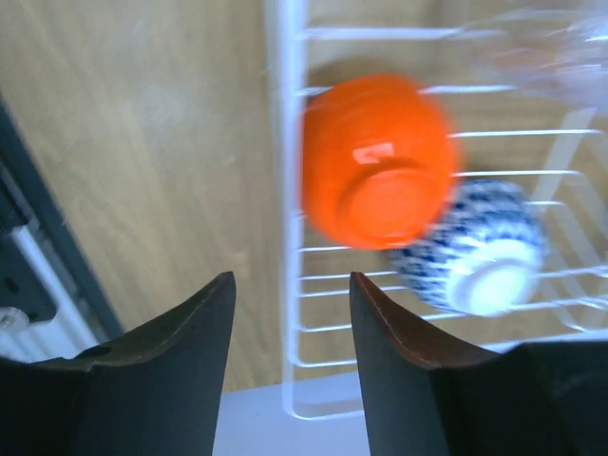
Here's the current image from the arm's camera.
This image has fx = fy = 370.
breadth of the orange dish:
90 millimeters.
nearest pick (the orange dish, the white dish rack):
The orange dish.
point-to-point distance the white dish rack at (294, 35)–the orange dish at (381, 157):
95 millimeters.
